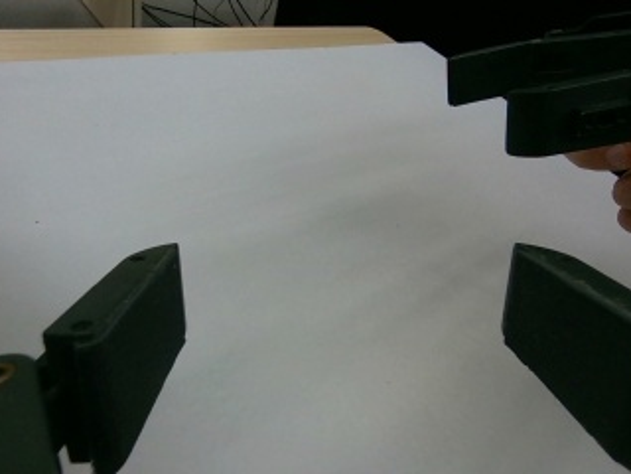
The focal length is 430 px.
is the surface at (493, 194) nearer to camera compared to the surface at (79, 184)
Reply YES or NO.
NO
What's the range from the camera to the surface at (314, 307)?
About 25.8 cm
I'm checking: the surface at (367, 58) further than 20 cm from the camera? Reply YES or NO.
YES
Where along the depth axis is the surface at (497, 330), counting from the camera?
About 28.8 cm
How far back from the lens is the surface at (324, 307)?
About 26.1 cm
